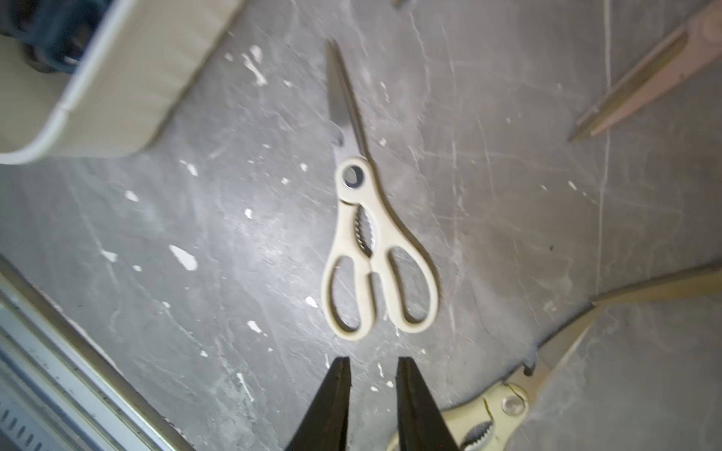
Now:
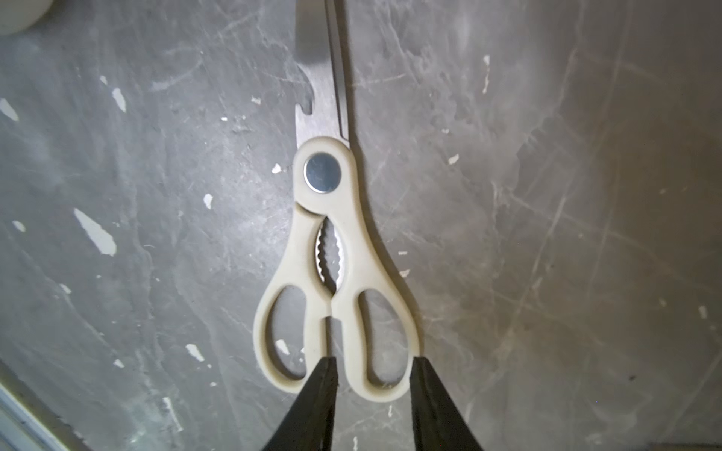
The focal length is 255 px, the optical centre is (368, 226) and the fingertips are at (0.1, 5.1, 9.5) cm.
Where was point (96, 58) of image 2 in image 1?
[178, 151]
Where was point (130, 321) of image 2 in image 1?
[209, 316]
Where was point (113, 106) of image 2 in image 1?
[189, 175]
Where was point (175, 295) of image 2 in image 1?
[236, 286]
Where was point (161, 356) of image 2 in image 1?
[232, 337]
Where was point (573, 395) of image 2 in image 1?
[518, 275]
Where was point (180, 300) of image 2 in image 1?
[240, 288]
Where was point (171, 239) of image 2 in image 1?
[229, 246]
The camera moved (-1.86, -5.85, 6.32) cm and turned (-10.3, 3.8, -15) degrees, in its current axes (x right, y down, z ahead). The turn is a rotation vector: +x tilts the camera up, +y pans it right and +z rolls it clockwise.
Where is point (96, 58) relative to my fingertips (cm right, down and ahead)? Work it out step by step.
Match in image 1: (178, 151)
Lens distortion: small
Without the rotation = (178, 151) rotated by (10.3, -3.8, 15) degrees = (167, 34)
Parallax in x = 167 - 96 = 71 px
Pixels from centre = 167 - 368 = -201 px
Depth = (focal length * move right - pixels from centre * move ahead) / parallax = (255 * (-1.86) - (-201) * 6.32) / 71 = (-474.3 - (-1270.32)) / 71 = 796.02 / 71 = 11.2 cm
Right of the camera ~ -12.0 cm
Down from the camera ~ -6.9 cm
Offset = (right, down, depth) - fingertips = (-12.0, -6.9, 11.2) - (0.1, 5.1, 9.5) = (-12.1, -12.0, 1.7) cm
If I closed now, would that point be between the fingertips? no
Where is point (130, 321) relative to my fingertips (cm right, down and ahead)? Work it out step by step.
Match in image 1: (209, 316)
Lens distortion: small
Without the rotation = (209, 316) rotated by (10.3, -3.8, 15) degrees = (178, 224)
Parallax in y = 224 - 321 = -97 px
Pixels from centre = 224 - 226 = -2 px
Depth = (focal length * move down - pixels from centre * move ahead) / parallax = (255 * (-5.85) - (-2) * 6.32) / (-97) = (-1491.75 - (-12.64)) / (-97) = -1479.11 / (-97) = 15.2 cm
Right of the camera ~ -14.3 cm
Down from the camera ~ 5.4 cm
Offset = (right, down, depth) - fingertips = (-14.3, 5.4, 15.2) - (0.1, 5.1, 9.5) = (-14.4, 0.3, 5.7) cm
If I closed now, would that point be between the fingertips? no
